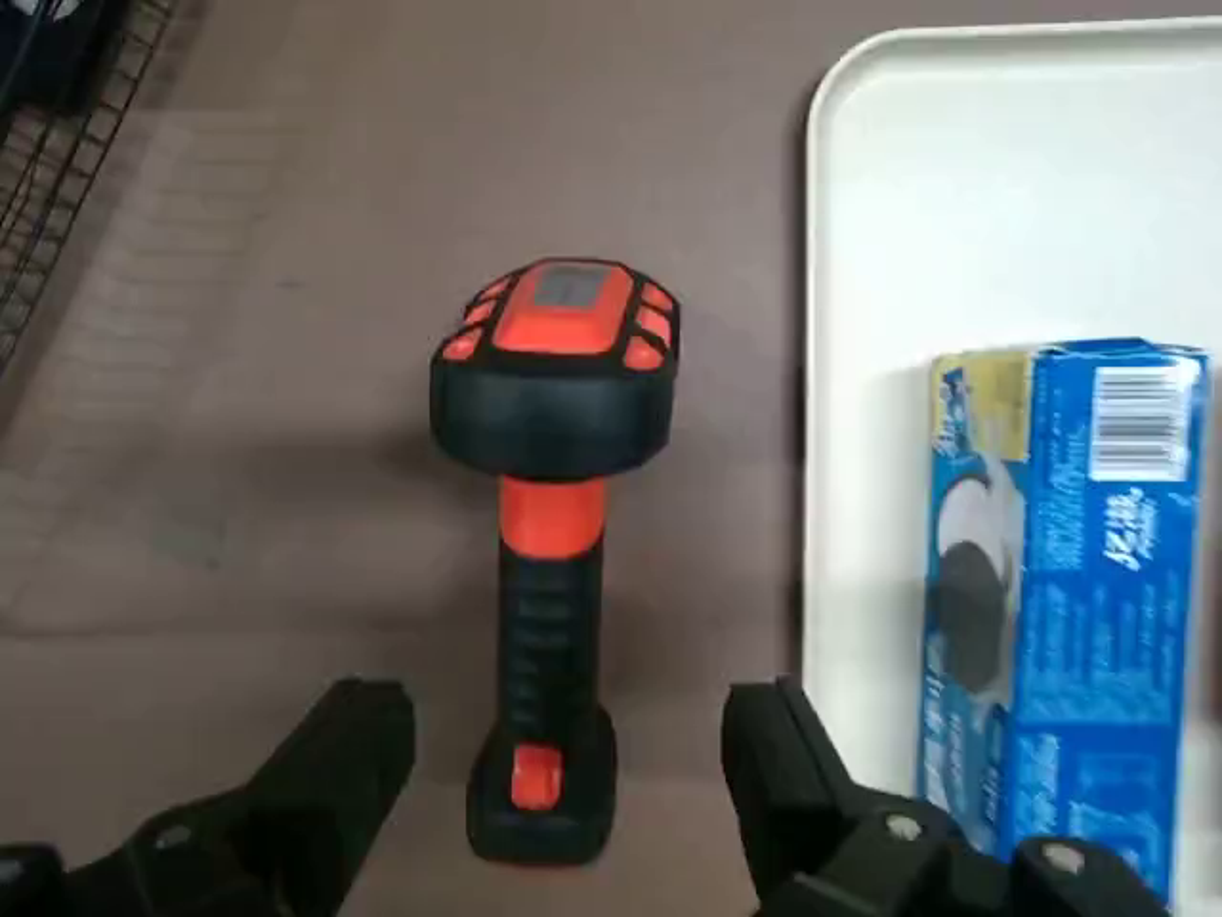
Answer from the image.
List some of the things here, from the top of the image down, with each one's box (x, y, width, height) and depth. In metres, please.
1. black wire basket: [0, 0, 176, 374], 0.261 m
2. black object: [0, 0, 132, 115], 0.255 m
3. white plastic tray: [804, 19, 418, 894], 0.263 m
4. red black barcode scanner: [430, 258, 250, 606], 0.186 m
5. black object: [430, 258, 250, 223], 0.187 m
6. blue cookie box: [918, 338, 293, 562], 0.216 m

